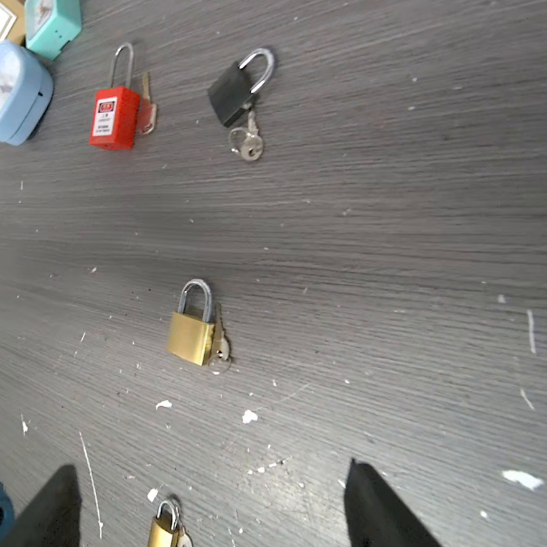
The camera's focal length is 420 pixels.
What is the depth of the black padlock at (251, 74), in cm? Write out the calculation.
Actual size ≈ 5.3 cm
Edge pixels: (216, 113), (272, 52)
Size in pixels = √((272 - 216)² + (113 - 52)²) = 83 px
Distance from the camera = focal length × actual size / size in pixels = 420 × 5.3 / 83 = 26.8 cm
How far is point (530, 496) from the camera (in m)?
0.17
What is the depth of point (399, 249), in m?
0.21
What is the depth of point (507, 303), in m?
0.18
